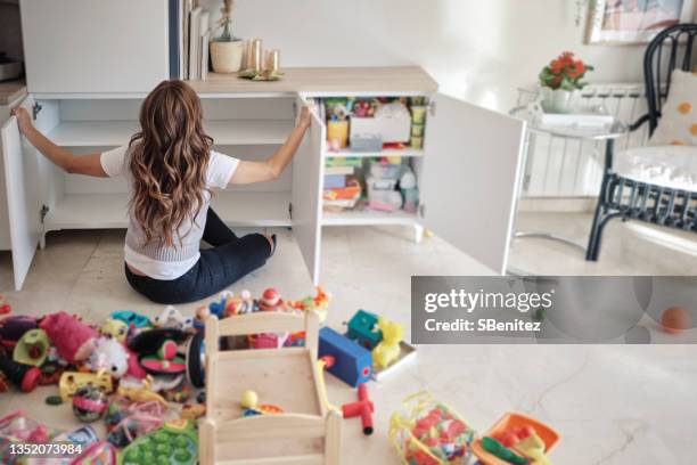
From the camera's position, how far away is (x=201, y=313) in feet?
7.47

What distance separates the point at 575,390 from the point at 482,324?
44 cm

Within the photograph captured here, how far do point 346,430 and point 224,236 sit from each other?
109 cm

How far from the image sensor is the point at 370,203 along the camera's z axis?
319 centimetres

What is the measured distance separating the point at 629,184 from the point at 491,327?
883mm

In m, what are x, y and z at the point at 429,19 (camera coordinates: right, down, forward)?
(0.34, -0.88, 3.25)

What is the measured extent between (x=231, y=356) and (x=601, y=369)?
45.3 inches

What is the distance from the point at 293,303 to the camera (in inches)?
96.9

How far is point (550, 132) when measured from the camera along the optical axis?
9.62 ft

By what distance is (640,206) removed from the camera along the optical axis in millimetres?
2996

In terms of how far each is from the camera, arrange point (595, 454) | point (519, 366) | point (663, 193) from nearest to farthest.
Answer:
point (595, 454) → point (519, 366) → point (663, 193)

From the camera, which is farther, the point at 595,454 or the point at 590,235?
the point at 590,235

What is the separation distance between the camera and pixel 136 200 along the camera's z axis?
2.36 m

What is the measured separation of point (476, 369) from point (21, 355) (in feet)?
4.27

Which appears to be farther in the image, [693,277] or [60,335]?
[693,277]

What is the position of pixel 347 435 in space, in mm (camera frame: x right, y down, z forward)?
(-1, 519, 1999)

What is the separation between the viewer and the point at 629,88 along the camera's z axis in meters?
3.41

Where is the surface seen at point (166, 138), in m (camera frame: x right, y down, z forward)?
(-0.53, -0.28, 2.29)

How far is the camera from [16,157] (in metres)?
2.50

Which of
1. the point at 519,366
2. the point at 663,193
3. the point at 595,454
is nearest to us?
the point at 595,454

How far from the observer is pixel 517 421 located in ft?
6.32

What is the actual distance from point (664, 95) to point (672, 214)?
71cm
